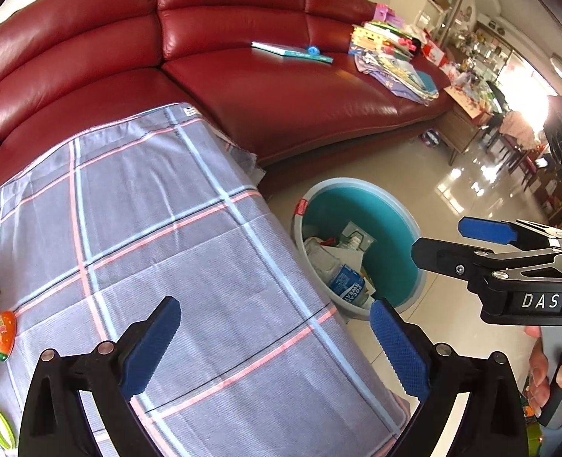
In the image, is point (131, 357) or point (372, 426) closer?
point (131, 357)

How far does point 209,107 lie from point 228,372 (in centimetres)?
50.2

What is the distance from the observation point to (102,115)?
14.96 inches

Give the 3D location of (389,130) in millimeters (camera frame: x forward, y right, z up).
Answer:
(854, 452, 408)

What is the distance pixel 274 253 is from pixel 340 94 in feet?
2.069

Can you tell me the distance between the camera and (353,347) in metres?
0.190

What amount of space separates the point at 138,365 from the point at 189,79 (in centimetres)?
69.7

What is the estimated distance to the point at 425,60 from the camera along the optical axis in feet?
3.714

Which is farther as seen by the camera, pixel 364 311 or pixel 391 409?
pixel 364 311

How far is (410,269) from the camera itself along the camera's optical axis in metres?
0.352

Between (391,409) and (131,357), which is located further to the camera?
(391,409)

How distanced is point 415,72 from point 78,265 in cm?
132.3

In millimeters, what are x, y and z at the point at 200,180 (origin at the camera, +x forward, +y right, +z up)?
(253, -90, 54)

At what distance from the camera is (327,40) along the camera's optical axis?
937 millimetres

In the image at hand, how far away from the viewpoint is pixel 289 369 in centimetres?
17.0

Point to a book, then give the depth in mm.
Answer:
(292, 52), 685 mm

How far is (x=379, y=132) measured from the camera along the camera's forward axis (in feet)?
2.670

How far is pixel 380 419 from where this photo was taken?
0.501 feet
